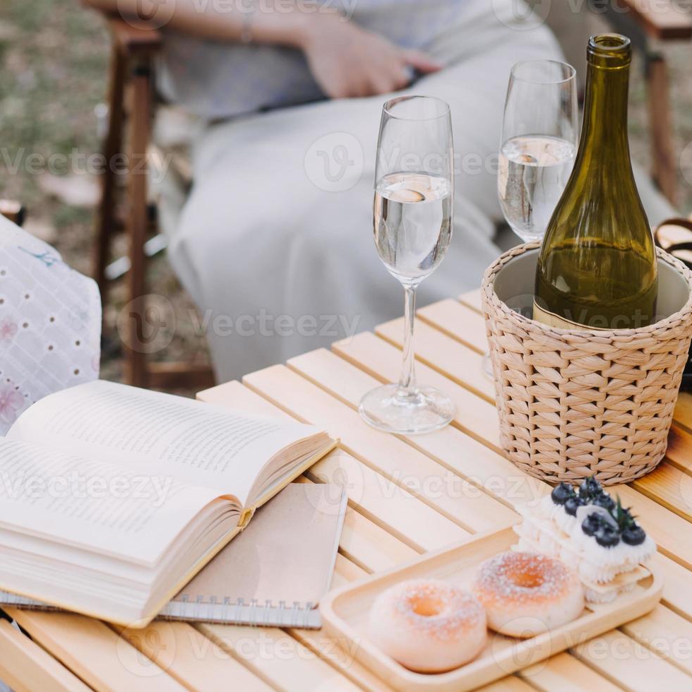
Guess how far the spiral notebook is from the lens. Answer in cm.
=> 98.7
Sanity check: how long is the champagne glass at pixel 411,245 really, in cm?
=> 20.2
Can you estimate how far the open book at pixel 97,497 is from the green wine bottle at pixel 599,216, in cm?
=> 35.1
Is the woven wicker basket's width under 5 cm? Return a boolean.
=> False
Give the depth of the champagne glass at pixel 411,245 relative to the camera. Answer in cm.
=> 104.3
